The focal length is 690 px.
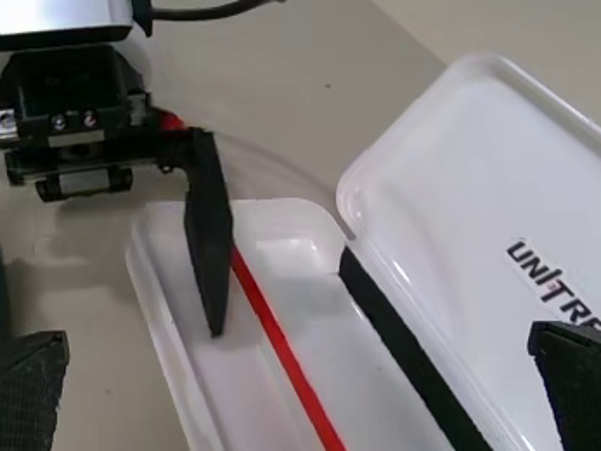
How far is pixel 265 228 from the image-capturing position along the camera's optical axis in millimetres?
294

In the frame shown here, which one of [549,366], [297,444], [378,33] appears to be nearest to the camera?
[549,366]

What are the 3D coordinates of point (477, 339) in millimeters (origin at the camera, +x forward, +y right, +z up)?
(244, 62, -40)

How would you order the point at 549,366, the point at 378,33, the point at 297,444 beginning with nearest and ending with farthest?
the point at 549,366 < the point at 297,444 < the point at 378,33

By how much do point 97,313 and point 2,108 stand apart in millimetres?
78

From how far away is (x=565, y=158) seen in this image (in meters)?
0.252

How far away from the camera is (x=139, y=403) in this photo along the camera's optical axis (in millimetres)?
212

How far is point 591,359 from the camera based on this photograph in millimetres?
89

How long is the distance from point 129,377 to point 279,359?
54 mm

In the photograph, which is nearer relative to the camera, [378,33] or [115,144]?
[115,144]

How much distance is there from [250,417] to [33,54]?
138 mm

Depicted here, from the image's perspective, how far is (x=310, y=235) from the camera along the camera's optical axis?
0.299 metres

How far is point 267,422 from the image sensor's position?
0.221 metres

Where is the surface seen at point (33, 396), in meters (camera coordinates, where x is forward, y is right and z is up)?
(0.083, -0.034, -0.022)

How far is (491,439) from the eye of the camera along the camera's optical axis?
8.77 inches

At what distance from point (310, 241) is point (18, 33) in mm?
152

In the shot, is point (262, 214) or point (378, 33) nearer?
point (262, 214)

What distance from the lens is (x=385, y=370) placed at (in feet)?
0.820

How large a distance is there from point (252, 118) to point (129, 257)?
0.149 m

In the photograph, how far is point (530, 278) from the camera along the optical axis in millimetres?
242

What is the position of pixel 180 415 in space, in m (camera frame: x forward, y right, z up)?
(0.211, -0.038, -0.060)

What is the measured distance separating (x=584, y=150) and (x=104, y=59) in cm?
16.7

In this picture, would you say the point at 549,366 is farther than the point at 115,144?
No
